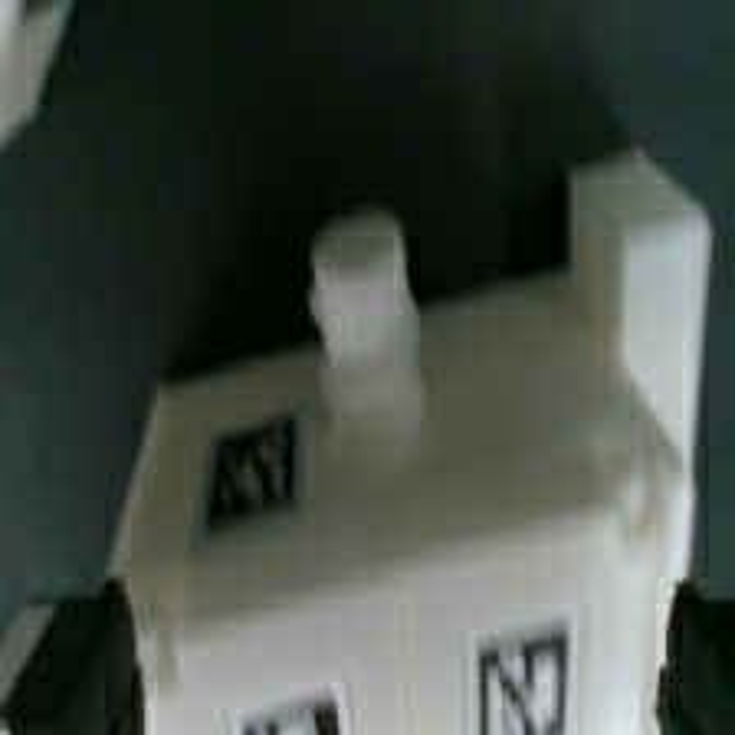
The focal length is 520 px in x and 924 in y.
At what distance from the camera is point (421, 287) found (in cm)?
15.5

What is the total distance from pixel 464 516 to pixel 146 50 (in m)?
0.101

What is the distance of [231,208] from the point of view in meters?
0.143

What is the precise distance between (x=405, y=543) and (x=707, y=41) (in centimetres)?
11.9

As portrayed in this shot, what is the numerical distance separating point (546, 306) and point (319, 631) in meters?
0.083

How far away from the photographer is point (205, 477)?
126mm

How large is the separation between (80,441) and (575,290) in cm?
14.8

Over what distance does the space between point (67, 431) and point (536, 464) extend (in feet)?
0.438

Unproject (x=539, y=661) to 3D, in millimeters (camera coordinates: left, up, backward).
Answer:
(-37, -38, -116)

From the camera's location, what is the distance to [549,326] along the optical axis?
14.2cm

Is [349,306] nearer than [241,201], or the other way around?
[349,306]

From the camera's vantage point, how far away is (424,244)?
0.151 metres

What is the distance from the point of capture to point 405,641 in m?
0.111

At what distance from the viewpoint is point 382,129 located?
0.466ft

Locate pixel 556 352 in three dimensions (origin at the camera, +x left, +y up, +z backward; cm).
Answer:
(-4.7, 0.1, -13.4)

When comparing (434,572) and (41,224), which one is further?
(41,224)

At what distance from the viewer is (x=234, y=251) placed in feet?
0.480

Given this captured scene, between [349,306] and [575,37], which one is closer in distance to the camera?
[349,306]

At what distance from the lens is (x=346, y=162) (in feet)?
0.469

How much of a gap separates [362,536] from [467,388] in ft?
0.125

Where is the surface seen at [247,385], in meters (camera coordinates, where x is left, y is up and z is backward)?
(0.035, -0.004, -0.147)
